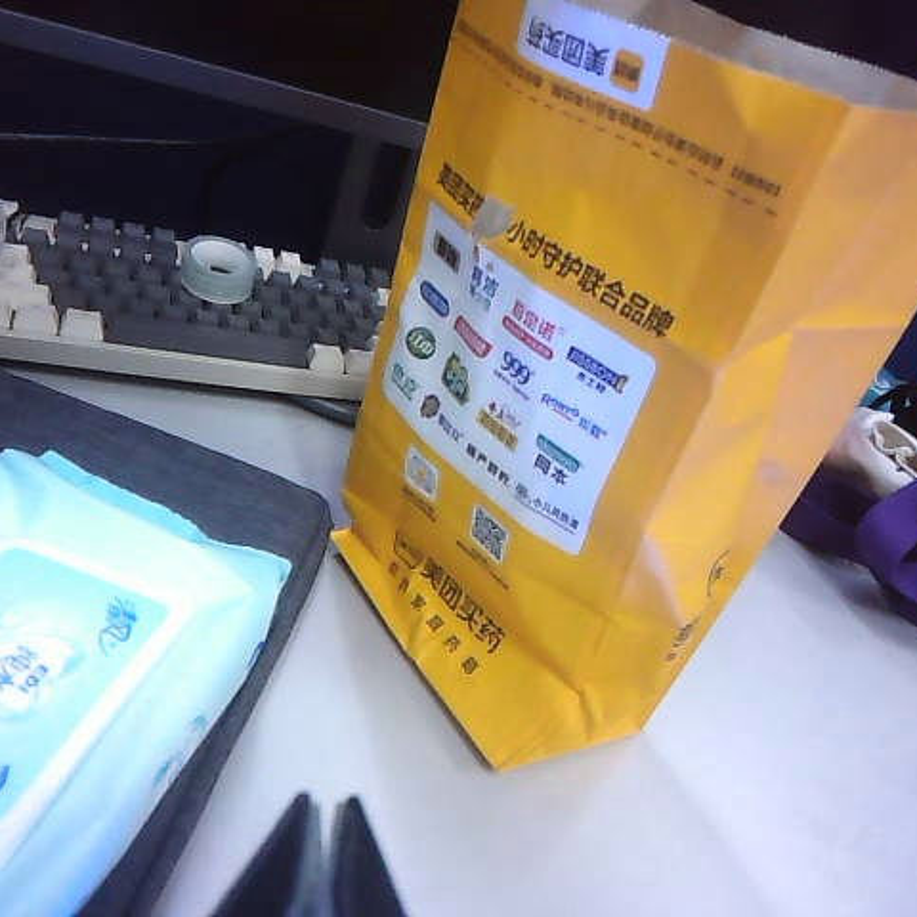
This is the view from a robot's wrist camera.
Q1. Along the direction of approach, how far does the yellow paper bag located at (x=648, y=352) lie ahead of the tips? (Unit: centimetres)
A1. 18.2 centimetres

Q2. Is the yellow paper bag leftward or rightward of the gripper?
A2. right

